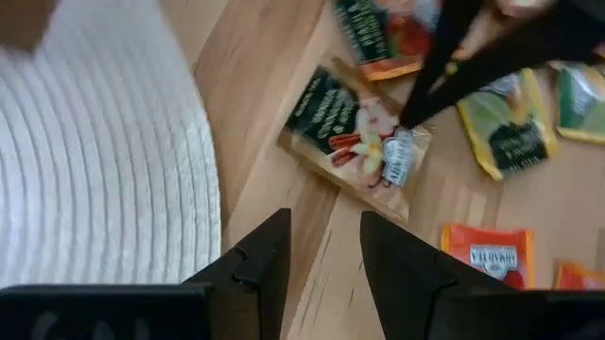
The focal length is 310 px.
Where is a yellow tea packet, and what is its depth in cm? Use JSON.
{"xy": [343, 135], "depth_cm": 15.5}
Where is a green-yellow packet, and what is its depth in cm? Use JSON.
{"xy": [503, 111], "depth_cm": 18.7}
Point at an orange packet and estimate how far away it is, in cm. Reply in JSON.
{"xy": [492, 250], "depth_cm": 17.2}
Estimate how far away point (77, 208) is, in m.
0.12
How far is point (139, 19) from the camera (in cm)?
13.5
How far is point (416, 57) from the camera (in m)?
0.17
